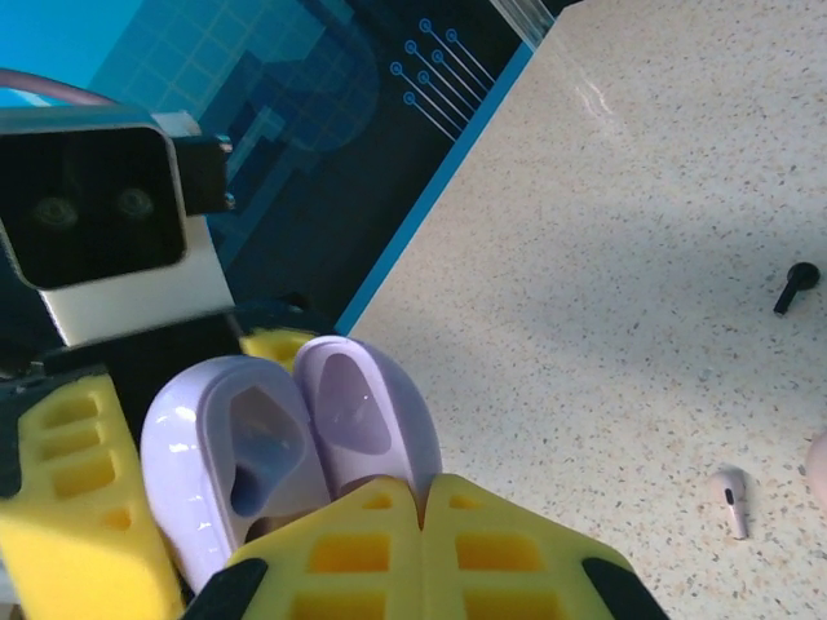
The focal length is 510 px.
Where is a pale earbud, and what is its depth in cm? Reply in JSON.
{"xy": [728, 485], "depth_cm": 26.1}
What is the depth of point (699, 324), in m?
0.324
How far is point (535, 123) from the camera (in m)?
0.607
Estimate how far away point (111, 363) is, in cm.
14.0
